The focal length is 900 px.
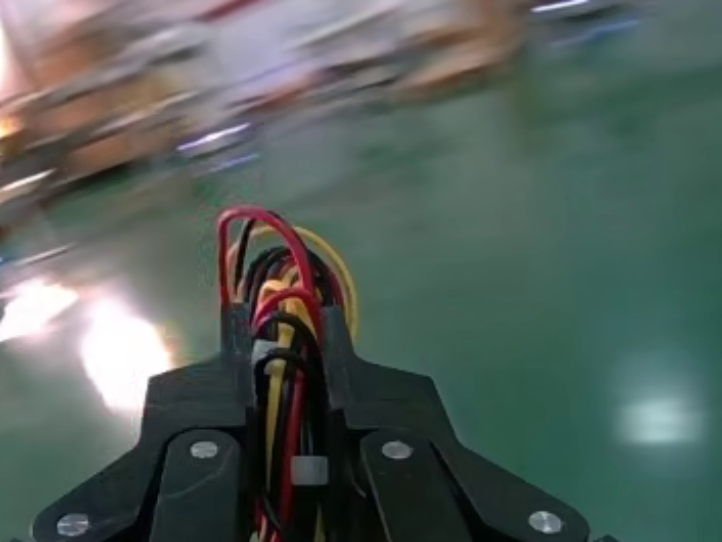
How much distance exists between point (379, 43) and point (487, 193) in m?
3.935

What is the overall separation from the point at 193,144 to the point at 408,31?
91.17 inches

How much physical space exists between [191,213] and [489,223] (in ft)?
10.648

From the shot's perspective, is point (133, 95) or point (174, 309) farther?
point (133, 95)

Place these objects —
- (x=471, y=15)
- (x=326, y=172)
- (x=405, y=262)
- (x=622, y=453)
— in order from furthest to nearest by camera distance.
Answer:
(x=471, y=15)
(x=326, y=172)
(x=405, y=262)
(x=622, y=453)

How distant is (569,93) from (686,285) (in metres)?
3.010

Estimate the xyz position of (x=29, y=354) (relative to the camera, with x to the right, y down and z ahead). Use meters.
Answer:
(-1.887, 0.474, 4.850)

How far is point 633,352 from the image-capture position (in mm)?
2597

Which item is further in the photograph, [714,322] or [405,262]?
[405,262]

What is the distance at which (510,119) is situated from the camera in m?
5.579

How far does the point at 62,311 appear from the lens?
542.4 centimetres

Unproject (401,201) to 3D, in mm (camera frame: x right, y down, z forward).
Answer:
(197, -365, 4874)

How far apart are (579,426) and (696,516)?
476mm

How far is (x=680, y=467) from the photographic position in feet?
6.837

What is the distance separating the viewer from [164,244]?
606.9 centimetres

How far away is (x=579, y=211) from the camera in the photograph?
3774mm

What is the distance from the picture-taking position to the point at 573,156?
442.8 cm

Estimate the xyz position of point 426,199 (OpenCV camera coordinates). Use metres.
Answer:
(0.314, -0.360, 4.701)

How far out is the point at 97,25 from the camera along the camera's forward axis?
335.29 inches

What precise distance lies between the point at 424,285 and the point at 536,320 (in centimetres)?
71.5

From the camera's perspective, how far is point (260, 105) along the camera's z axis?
842.2cm

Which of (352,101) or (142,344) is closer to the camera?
(142,344)

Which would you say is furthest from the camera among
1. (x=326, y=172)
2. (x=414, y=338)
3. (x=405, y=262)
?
(x=326, y=172)
